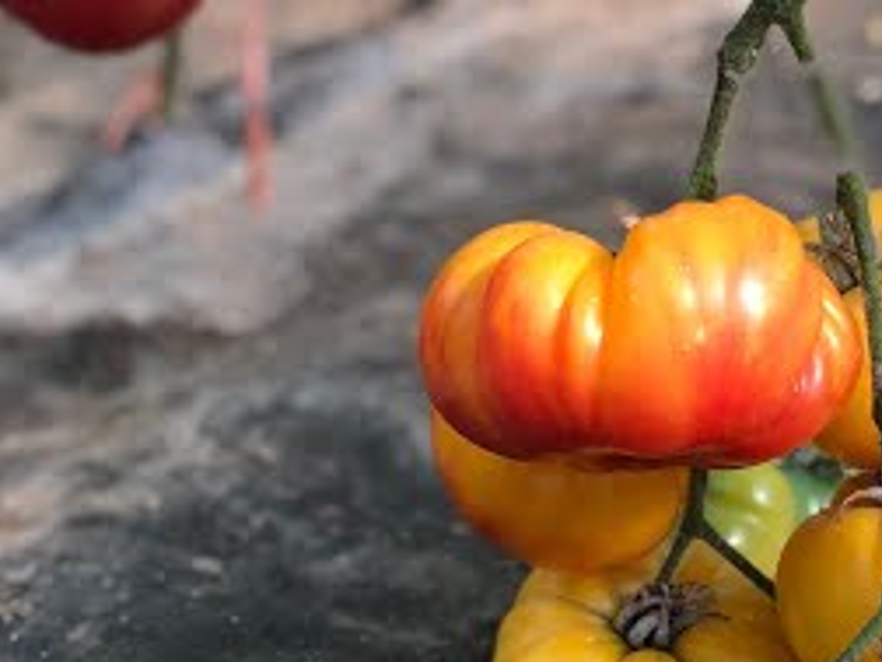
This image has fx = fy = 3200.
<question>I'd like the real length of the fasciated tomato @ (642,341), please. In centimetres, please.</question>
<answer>9.4 cm.</answer>
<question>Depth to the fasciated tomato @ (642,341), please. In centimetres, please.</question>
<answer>67.3 cm.</answer>
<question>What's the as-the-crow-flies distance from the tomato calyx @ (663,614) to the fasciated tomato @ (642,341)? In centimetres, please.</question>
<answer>10.0 cm.</answer>
